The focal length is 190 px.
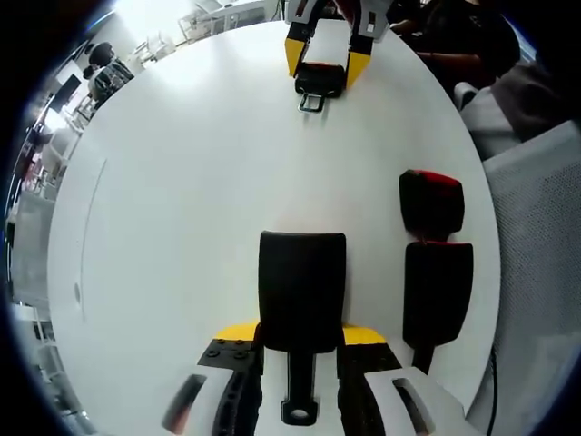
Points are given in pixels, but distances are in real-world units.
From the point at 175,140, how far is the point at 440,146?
29.6cm

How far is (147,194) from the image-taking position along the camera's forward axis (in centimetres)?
16.0

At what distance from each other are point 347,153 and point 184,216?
153mm

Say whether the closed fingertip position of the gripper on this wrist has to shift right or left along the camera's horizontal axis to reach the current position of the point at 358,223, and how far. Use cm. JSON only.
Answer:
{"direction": "right", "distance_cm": 4.1}

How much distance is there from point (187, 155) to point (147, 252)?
106mm

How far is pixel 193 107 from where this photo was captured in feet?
0.595

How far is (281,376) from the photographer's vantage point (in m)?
0.120

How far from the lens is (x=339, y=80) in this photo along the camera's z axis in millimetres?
149

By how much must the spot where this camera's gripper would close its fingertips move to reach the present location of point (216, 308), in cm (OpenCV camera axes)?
(-6.9, 0.3, 1.9)

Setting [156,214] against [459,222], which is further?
[156,214]

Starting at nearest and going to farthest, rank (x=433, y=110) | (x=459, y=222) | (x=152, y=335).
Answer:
(x=459, y=222)
(x=152, y=335)
(x=433, y=110)

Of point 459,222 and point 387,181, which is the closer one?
point 459,222

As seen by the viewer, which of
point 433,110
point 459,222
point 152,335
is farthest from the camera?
point 433,110

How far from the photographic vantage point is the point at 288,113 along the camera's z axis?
0.543ft

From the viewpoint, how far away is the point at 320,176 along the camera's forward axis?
149 millimetres

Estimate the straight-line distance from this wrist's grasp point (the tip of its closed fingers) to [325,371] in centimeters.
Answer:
5.3

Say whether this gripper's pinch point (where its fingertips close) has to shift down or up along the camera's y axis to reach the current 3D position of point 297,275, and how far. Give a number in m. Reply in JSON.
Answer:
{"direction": "up", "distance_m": 0.034}

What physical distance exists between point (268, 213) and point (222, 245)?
4.4 centimetres

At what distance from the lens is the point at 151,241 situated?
0.490ft

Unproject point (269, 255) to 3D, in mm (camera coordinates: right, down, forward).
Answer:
(-16, 14, 105)

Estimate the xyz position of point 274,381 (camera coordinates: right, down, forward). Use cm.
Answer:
(-1.9, 12.0, 11.9)

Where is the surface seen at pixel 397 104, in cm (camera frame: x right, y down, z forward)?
(11.2, -14.3, 16.3)

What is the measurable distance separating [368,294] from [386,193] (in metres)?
0.082

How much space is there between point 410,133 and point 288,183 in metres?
0.138

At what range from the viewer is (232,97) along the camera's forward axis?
0.178m

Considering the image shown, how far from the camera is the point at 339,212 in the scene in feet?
0.468
